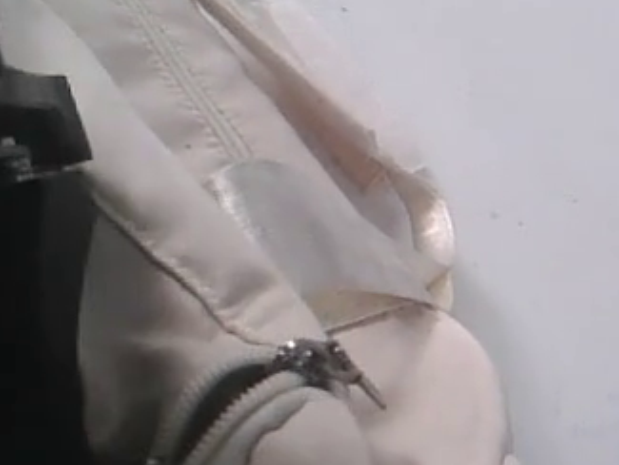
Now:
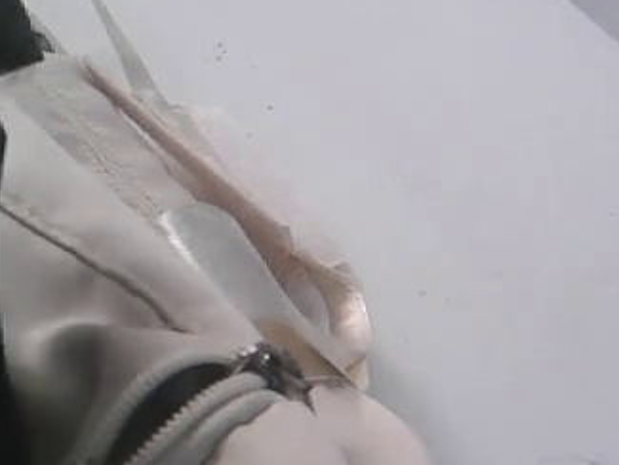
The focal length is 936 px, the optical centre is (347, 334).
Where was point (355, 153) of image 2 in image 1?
[433, 62]
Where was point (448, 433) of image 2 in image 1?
[515, 362]
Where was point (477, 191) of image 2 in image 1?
[559, 110]
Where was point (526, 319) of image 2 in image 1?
[604, 249]
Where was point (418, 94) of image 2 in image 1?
[503, 2]
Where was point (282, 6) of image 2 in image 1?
out of view
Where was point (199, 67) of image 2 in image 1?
out of view
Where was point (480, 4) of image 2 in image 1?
out of view
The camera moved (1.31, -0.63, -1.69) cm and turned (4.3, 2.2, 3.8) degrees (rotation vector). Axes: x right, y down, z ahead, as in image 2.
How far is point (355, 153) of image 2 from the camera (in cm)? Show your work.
In image 1: (433, 62)
Lens distortion: small
With the camera's turn undone = (433, 62) rotated by (-4.3, -2.2, -3.8) degrees = (380, 133)
Disparity in x = 380 − 355 = 25 px
Pixels from centre = 380 − 347 = 33 px
Depth = (focal length × move right − pixels from centre × move ahead) / disparity = (936 × 1.31 − 33 × (-1.69)) / 25 = (1226.16 − (-55.77)) / 25 = 1281.93 / 25 = 51.3 cm
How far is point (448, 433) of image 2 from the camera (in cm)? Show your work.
In image 1: (515, 362)
Lens distortion: small
With the camera's turn undone = (515, 362) rotated by (-4.3, -2.2, -3.8) degrees = (483, 422)
Disparity in x = 483 − 448 = 35 px
Pixels from centre = 483 − 347 = 136 px
Depth = (focal length × move right − pixels from centre × move ahead) / disparity = (936 × 1.31 − 136 × (-1.69)) / 35 = (1226.16 − (-229.84)) / 35 = 1456 / 35 = 41.6 cm
